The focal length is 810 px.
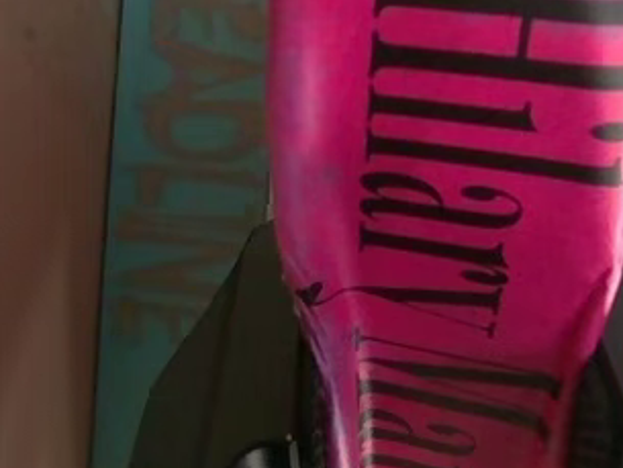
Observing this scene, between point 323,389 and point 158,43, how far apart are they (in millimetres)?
90

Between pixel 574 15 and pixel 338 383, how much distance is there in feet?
0.124

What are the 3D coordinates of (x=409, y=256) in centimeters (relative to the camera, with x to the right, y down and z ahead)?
(0.8, 0.2, 6.6)

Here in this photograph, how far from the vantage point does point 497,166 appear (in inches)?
2.42

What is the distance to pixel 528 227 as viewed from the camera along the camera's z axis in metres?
0.063

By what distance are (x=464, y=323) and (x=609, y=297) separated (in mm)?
12

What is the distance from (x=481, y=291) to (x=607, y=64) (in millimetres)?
21

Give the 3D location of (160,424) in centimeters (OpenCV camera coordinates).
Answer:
(-1.3, 1.6, 7.1)

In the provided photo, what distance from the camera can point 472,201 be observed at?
63mm

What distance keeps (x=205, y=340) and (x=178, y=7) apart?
0.288 feet

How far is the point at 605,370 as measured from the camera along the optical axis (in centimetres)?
6.7

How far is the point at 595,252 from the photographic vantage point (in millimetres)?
63

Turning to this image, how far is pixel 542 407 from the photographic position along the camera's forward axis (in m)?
0.072

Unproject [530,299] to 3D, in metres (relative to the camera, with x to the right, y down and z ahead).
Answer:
(0.018, 0.005, 0.066)

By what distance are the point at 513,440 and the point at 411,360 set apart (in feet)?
0.044

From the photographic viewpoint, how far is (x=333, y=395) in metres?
0.075

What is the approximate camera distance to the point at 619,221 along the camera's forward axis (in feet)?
0.203

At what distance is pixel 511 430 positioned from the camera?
0.075 m
